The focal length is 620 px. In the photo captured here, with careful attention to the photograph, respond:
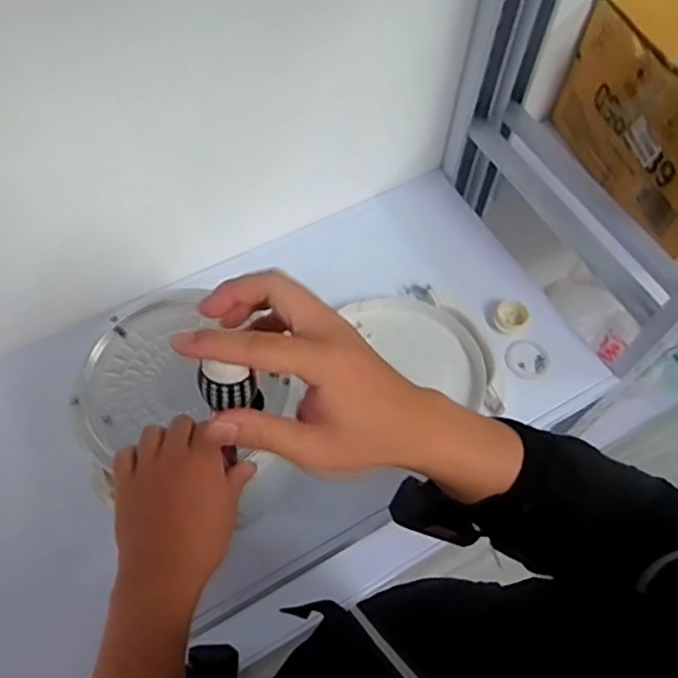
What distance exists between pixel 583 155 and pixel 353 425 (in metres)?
0.776

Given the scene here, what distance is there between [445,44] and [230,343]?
0.580 meters

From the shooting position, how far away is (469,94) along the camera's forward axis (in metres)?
0.823

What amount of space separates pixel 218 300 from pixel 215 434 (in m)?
0.079

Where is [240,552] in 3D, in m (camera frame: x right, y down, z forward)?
(-0.102, 0.222, 0.639)

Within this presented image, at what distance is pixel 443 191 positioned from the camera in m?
0.898

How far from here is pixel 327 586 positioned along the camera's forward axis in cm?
125.1

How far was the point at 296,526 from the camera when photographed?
65.7cm

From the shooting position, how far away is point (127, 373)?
0.556 m

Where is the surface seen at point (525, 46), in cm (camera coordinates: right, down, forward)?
(23.6, -36.9, 78.6)

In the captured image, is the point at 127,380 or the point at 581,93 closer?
the point at 127,380

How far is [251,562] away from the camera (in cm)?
63.9

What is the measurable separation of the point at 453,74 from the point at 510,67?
0.081 metres

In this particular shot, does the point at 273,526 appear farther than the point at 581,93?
No

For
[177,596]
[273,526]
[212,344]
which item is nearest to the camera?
[212,344]

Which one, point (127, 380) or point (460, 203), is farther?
point (460, 203)

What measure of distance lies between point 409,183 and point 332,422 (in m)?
0.595

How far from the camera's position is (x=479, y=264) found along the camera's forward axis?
0.852m

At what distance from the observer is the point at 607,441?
6.316 ft

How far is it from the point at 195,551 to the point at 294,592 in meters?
0.903

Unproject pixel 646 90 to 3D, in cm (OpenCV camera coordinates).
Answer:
(39.1, -31.6, 79.0)

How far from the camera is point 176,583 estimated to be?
40.6 centimetres

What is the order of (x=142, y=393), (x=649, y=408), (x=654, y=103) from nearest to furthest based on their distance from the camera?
(x=142, y=393) < (x=654, y=103) < (x=649, y=408)
